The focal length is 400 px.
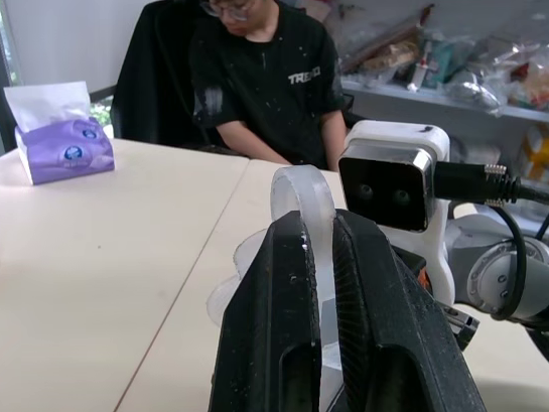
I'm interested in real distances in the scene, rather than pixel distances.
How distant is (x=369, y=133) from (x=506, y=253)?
0.138 metres

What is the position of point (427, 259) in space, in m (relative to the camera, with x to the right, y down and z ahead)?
(0.074, 0.026, 0.191)

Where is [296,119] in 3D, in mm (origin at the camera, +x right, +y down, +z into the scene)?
(59, -230, 1048)

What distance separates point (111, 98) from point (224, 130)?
35.5 cm

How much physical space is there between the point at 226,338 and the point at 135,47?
106.3cm

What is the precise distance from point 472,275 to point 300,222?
204 mm

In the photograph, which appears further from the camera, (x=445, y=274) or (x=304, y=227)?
(x=445, y=274)

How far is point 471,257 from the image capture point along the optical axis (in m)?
0.245

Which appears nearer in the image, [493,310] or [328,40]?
[493,310]

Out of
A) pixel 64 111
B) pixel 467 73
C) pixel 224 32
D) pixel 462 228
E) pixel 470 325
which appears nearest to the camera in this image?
pixel 470 325

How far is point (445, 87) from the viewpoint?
146.7cm

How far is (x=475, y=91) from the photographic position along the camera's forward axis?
1373 mm

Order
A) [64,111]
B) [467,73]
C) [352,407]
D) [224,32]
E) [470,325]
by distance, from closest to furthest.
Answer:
1. [352,407]
2. [470,325]
3. [64,111]
4. [224,32]
5. [467,73]

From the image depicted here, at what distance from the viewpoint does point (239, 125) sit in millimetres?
1009

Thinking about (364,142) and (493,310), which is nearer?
(364,142)

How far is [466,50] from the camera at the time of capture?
1.435m

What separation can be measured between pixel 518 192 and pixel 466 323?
58 millimetres

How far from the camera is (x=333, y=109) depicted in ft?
3.614

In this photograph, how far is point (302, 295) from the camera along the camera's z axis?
67 millimetres

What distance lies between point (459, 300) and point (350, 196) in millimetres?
130

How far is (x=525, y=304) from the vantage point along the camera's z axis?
0.840ft

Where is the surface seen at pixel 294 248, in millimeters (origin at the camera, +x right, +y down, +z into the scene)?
(4, 8, 78)

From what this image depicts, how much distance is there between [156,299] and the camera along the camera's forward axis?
39.9cm
